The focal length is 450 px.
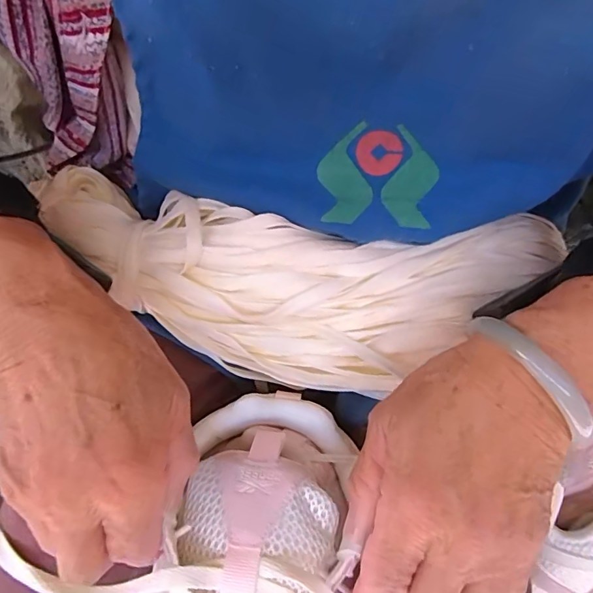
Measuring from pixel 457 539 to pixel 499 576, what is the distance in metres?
0.025

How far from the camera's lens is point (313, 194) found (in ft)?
0.848

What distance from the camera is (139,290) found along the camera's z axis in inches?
10.18

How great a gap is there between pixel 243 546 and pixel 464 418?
11.2 cm

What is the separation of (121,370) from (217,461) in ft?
0.277

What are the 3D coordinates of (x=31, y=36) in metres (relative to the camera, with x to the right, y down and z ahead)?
(-0.130, -0.128, 0.222)

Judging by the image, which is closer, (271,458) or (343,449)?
(271,458)

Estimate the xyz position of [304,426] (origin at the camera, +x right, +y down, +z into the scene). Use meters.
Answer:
(0.005, 0.076, 0.264)

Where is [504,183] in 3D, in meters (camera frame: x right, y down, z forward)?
(0.112, -0.061, 0.243)

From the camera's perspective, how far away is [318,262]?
0.826ft

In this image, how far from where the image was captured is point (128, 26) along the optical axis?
0.189 m

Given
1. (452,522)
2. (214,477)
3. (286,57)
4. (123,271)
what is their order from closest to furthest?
(452,522), (286,57), (214,477), (123,271)

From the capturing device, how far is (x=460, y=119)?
0.218 meters

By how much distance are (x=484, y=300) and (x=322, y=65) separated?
15.8 cm

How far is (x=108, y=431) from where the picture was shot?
0.168 meters

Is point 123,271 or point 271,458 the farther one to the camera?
point 123,271

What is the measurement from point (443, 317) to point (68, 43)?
238 millimetres

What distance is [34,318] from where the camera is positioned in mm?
170

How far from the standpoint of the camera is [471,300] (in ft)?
0.864

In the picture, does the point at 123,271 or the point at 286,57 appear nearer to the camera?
the point at 286,57

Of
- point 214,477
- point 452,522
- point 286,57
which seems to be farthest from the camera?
point 214,477

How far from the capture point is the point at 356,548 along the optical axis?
0.649 feet

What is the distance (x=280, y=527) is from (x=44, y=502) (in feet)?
0.326
